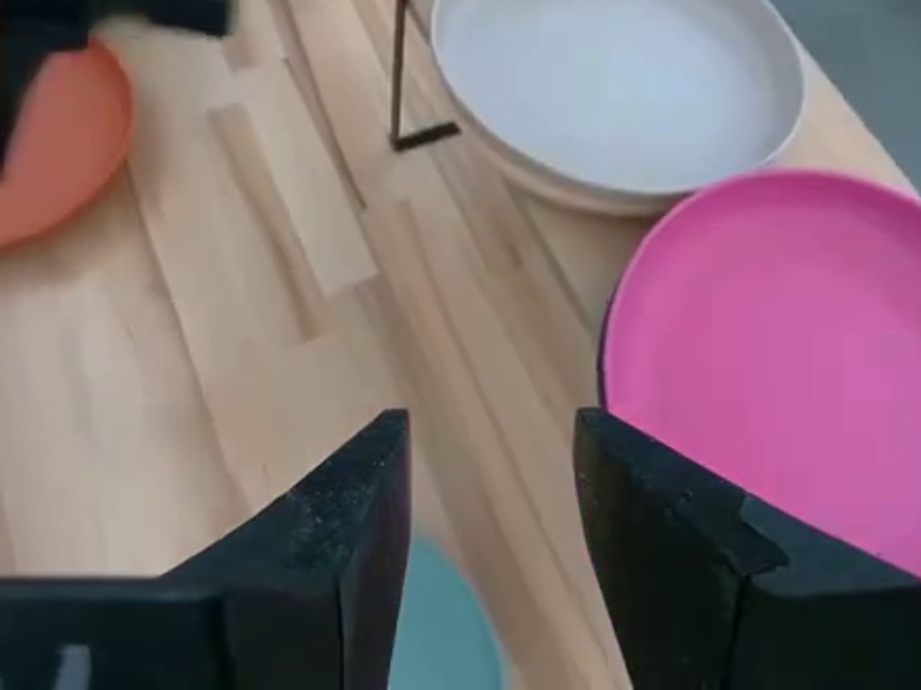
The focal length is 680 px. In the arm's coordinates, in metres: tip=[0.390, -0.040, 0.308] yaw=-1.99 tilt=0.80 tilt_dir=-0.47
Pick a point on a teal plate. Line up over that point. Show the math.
Teal plate: at (447, 649)
Spot straight below the gripper: (425, 578)
Gap right in the image ≈ 0.013 m
Gap up in the image ≈ -0.037 m
Image right, in the arm's axes = (cos(yaw), sin(yaw)) = (cos(-1.99), sin(-1.99)) = (-0.407, -0.913)
Image up, in the arm's axes = (-sin(yaw), cos(yaw)) = (0.913, -0.407)
Move = gap right · image right + gap up · image up = 0.013 · (-0.407, -0.913) + (-0.037) · (0.913, -0.407) = (-0.039, 0.003) m
Goal = tip + move = (0.390, -0.040) + (-0.039, 0.003) = (0.351, -0.037) m
Distance to move = √((-0.039)² + 0.003²) = 0.039 m
Lined up before the move (within 0.02 m)? 0.039 ≥ 0.02, so no
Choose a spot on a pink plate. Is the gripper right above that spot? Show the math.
Pink plate: at (833, 355)
Spot straight below the gripper: (425, 578)
Gap right in the image ≈ 0.176 m
Gap up in the image ≈ 0.085 m
Image right, in the arm's axes = (cos(yaw), sin(yaw)) = (cos(-1.99), sin(-1.99)) = (-0.407, -0.913)
Image up, in the arm's axes = (-sin(yaw), cos(yaw)) = (0.913, -0.407)
Move = gap right · image right + gap up · image up = 0.176 · (-0.407, -0.913) + 0.085 · (0.913, -0.407) = (0.006, -0.195) m
Goal = tip + move = (0.390, -0.040) + (0.006, -0.195) = (0.396, -0.235) m
Distance to move = √(0.006² + (-0.195)²) = 0.195 m
Lined up (within 0.02 m)? 0.195 ≥ 0.02, so no
